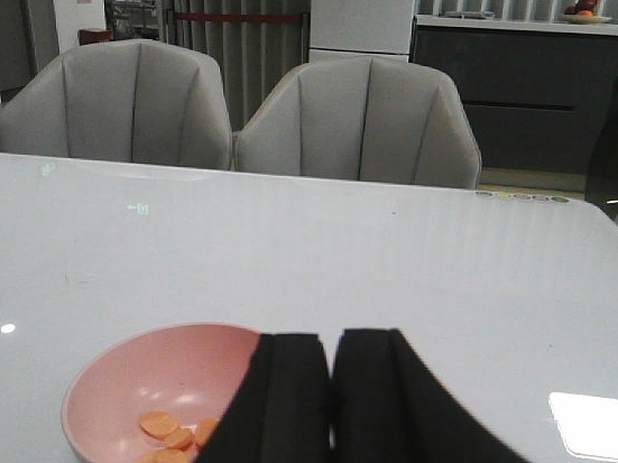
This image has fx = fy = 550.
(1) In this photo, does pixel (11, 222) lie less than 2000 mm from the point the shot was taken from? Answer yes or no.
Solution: yes
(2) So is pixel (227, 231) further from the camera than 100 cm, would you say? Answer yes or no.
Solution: no
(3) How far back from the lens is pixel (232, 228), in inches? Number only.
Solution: 27.1
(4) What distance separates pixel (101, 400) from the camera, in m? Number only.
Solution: 0.343
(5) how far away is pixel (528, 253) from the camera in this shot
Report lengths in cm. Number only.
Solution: 65.1
